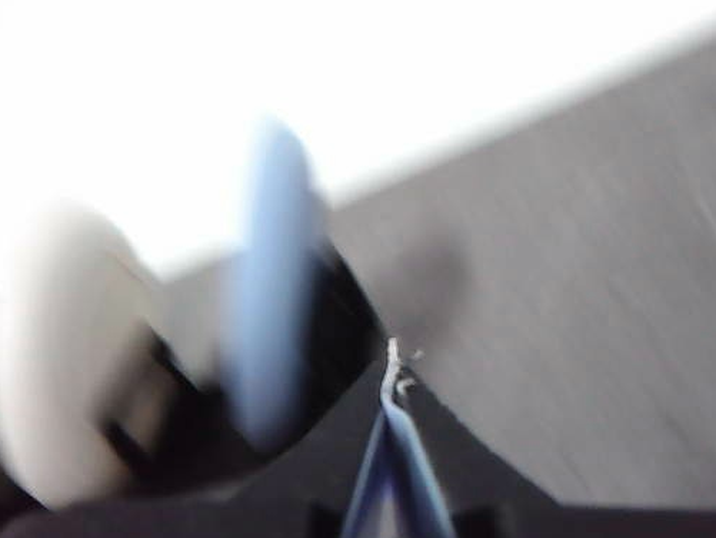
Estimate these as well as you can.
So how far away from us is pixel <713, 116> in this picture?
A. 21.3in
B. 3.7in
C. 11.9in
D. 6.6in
A
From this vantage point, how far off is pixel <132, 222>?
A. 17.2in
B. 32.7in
B
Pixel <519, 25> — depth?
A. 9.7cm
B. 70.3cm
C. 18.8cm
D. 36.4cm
B
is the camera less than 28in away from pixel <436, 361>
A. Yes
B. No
A
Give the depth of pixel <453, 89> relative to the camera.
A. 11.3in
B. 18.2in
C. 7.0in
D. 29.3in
D
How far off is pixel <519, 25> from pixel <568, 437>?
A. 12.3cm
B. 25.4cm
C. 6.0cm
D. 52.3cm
D
